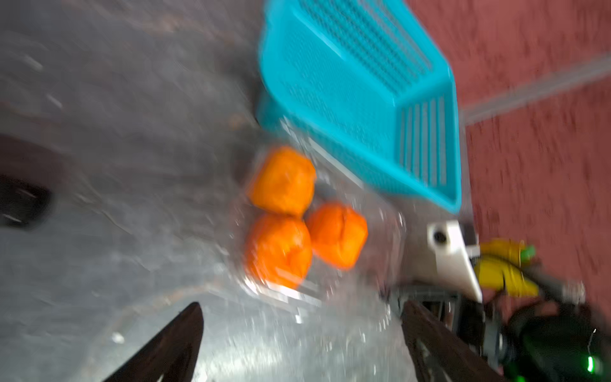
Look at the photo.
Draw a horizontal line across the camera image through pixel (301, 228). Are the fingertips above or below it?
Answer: Below
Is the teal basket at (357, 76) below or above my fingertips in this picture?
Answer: Above
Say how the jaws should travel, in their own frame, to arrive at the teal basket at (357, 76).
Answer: 10.1 centimetres to the right, 8.4 centimetres up and 37.9 centimetres forward
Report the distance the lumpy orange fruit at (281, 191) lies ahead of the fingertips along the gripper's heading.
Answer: 12.6 centimetres
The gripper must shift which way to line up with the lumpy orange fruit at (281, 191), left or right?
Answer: Left
